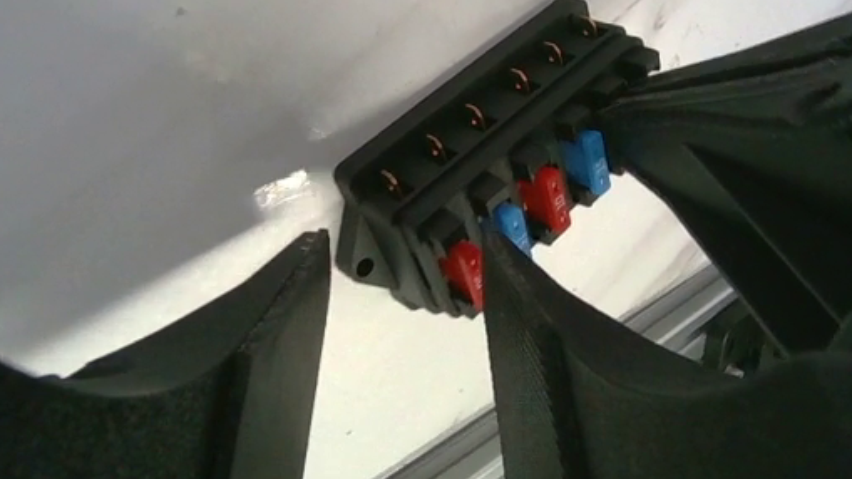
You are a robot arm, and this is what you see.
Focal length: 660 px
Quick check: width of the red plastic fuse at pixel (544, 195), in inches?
0.5 in.
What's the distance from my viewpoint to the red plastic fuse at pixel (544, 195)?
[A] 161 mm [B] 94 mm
[A] 161 mm
